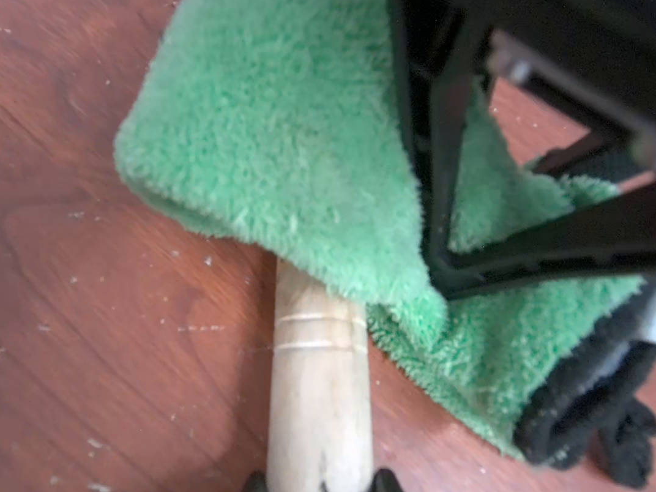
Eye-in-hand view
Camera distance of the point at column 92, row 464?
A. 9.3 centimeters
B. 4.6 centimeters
A. 9.3 centimeters

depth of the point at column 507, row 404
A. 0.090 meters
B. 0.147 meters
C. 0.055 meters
A. 0.090 meters

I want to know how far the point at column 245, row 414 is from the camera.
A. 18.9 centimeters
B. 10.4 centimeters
B. 10.4 centimeters

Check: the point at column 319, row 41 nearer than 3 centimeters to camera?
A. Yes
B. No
B. No

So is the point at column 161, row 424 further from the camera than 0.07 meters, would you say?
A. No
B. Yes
B. Yes

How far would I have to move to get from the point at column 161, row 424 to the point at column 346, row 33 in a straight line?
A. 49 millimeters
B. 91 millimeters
B. 91 millimeters

